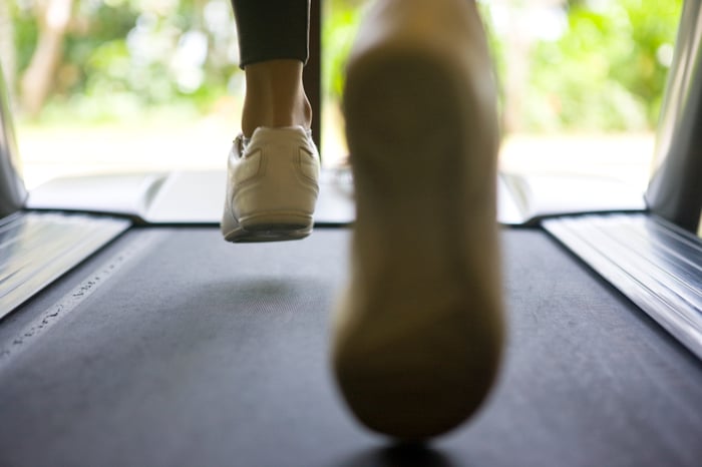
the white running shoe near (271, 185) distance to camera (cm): 71.7
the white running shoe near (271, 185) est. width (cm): 9.3
